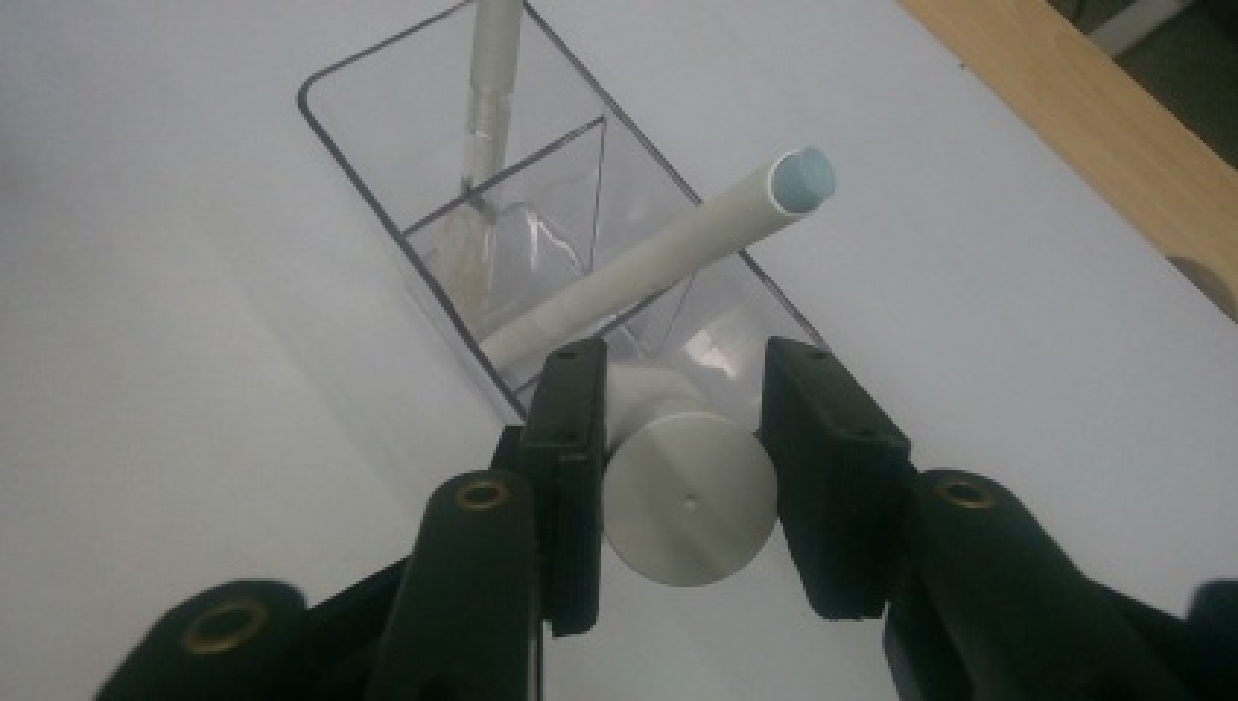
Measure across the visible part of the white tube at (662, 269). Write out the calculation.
Physical size ~ 1.2 cm
Opposite edges: (646, 241), (673, 286)
Apparent size = sqrt((673 - 646)**2 + (286 - 241)**2) = 52 px
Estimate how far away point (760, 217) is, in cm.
12.4
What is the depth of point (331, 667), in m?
0.059
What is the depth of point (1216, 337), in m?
0.271
